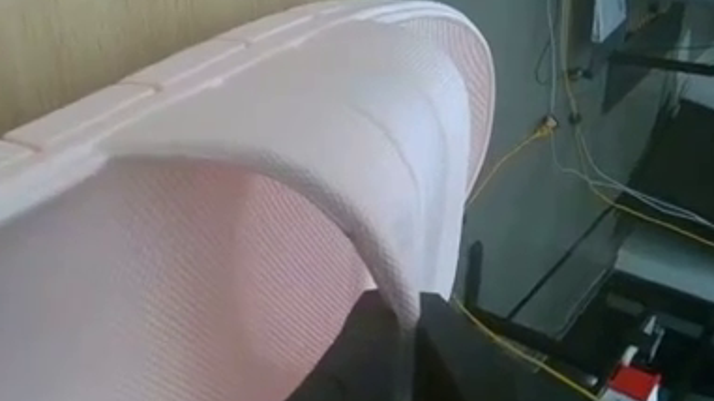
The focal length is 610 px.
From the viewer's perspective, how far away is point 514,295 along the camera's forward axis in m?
3.22

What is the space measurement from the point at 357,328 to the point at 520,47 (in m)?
2.57

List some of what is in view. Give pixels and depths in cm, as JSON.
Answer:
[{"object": "pink slide", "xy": [128, 270], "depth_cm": 12.0}]

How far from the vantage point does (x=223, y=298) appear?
137 mm

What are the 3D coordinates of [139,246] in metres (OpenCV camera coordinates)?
(-0.043, 0.009, 0.119)

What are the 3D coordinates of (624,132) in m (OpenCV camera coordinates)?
(1.647, -0.418, 3.788)

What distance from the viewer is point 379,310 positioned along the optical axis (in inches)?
3.74

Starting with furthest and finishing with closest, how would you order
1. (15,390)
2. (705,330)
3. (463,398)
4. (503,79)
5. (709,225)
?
(705,330)
(709,225)
(503,79)
(15,390)
(463,398)

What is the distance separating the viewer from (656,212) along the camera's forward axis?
12.589ft

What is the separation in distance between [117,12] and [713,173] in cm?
425.9

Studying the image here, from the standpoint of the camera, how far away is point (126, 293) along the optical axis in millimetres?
122

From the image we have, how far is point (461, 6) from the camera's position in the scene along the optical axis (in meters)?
2.06

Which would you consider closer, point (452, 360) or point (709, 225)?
point (452, 360)

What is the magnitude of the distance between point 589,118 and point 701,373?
1.98m

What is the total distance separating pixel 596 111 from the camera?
3.31 metres

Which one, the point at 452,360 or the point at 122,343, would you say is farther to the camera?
the point at 122,343

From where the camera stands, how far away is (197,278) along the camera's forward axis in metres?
0.13

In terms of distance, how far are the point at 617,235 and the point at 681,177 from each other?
70.0 centimetres
